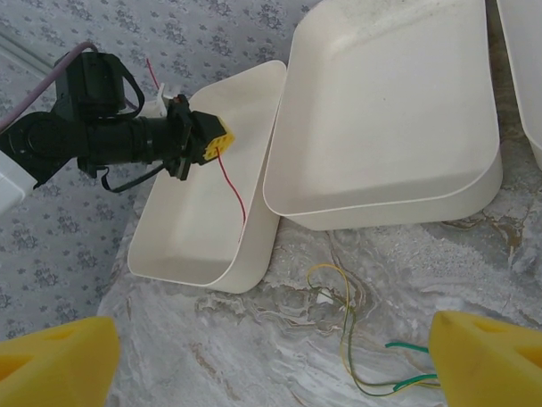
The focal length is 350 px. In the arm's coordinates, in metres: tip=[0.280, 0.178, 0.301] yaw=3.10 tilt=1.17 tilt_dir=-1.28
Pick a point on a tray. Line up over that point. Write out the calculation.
Tray: pixel (386, 139)
Spot straight below the gripper: (491, 401)
Offset right in the picture ~ -0.020 m
Offset up in the picture ~ 0.290 m
Picture right, in the arm's axes = (cos(yaw), sin(yaw)) = (cos(3.10), sin(3.10)) = (-0.999, 0.042)
Picture up, in the arm's axes = (-sin(yaw), cos(yaw)) = (-0.042, -0.999)
Move = offset right * picture right + offset up * picture up = -0.020 * (-0.999, 0.042) + 0.290 * (-0.042, -0.999) = (0.008, -0.291) m
Target = tip + move = (0.280, 0.178) + (0.008, -0.291) = (0.288, -0.113) m
Length of the move = sqrt(0.008**2 + (-0.291)**2) = 0.291 m
Already lined up (within 0.02 m)? 0.291 >= 0.02, so no
